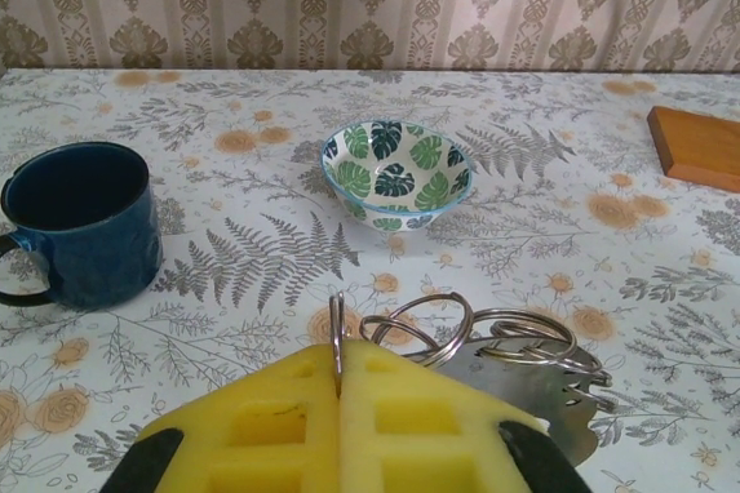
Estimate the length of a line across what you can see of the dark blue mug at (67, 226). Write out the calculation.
Real size ≈ 11.0 cm
Edges: (67, 145), (67, 305)
Apparent size = 305 - 145 = 160 px
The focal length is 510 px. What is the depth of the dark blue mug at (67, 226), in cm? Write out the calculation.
Depth = focal length · real size / apparent size = 510 · 11.0 / 160 = 35.1 cm
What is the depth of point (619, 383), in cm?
33.0
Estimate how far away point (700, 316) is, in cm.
37.6
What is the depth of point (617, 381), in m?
0.33
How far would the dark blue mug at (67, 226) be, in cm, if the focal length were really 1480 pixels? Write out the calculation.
Depth = focal length · real size / apparent size = 1480 · 11.0 / 160 = 101.8 cm
